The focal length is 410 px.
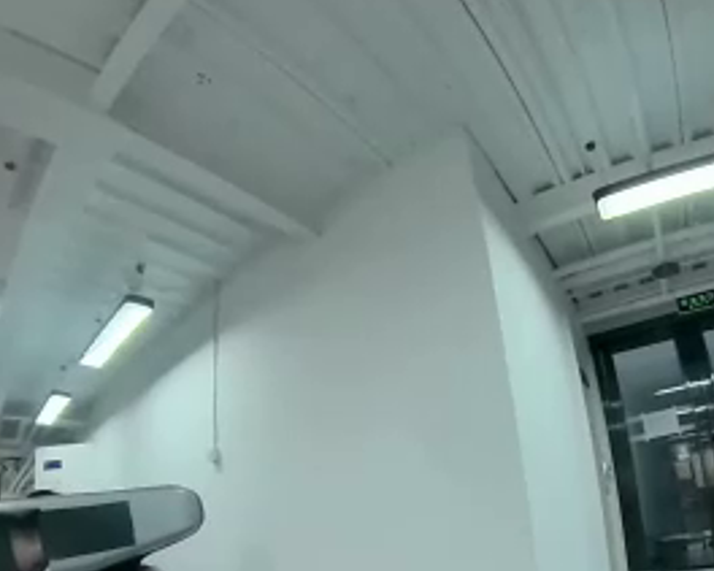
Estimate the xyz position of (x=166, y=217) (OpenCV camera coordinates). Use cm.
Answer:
(-108.2, -42.8, 245.3)

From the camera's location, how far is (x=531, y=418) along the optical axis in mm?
1348

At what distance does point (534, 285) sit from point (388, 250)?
79.8cm

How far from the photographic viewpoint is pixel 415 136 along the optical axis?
2093 mm

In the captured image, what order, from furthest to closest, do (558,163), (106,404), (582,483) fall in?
1. (106,404)
2. (558,163)
3. (582,483)

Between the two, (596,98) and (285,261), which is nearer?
(596,98)

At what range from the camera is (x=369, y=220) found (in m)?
2.10

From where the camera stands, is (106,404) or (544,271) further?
(106,404)

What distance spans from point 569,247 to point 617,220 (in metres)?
0.40

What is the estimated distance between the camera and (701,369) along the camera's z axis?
2697 millimetres

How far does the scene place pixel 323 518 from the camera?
160.3 cm

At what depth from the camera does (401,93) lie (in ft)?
6.20

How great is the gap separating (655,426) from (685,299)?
1132mm

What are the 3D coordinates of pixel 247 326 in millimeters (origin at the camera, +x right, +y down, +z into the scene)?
(-648, 218, 2491)

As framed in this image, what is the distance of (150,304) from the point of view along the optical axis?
255.2 centimetres

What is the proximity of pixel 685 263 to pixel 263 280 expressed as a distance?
315.5 centimetres

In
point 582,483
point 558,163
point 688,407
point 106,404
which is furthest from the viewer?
point 106,404

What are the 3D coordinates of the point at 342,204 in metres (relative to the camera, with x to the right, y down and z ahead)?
(-0.080, -0.425, 2.291)

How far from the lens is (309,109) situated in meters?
1.96

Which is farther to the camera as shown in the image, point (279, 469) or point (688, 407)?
point (688, 407)

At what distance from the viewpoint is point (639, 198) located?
1690mm

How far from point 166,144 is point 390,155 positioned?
3.495ft

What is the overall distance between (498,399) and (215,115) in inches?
67.67
